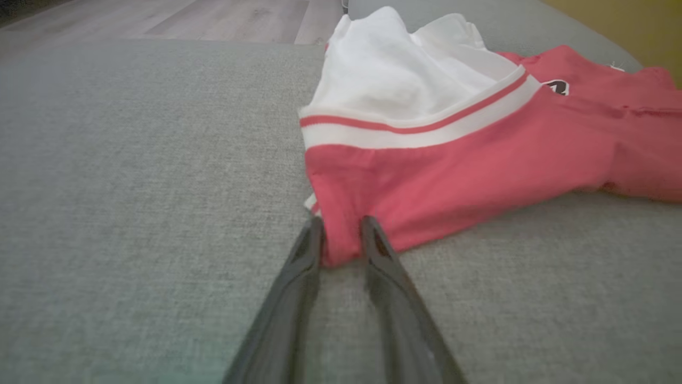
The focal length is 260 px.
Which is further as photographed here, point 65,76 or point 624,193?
point 65,76

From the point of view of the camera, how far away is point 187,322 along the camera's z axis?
77mm

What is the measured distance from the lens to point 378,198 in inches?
4.29

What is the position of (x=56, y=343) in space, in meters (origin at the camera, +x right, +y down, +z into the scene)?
(-0.083, 0.041, 0.070)

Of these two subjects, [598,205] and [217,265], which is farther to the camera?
[598,205]

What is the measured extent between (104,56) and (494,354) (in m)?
0.320

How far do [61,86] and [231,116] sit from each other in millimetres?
134

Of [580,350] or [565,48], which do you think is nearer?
[580,350]

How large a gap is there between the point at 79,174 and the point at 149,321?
0.279ft

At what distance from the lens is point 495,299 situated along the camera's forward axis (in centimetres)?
8.9

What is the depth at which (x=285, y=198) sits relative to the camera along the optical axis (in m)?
0.109

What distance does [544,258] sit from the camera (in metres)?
0.100

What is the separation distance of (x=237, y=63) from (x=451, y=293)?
21.0cm

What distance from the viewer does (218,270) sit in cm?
8.8

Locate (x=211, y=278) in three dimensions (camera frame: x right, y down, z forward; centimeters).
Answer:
(-4.3, 2.5, 8.6)

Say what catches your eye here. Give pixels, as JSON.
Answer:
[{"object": "garment", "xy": [479, 159]}]

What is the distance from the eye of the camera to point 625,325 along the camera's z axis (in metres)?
0.086

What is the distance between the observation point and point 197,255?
9.1cm
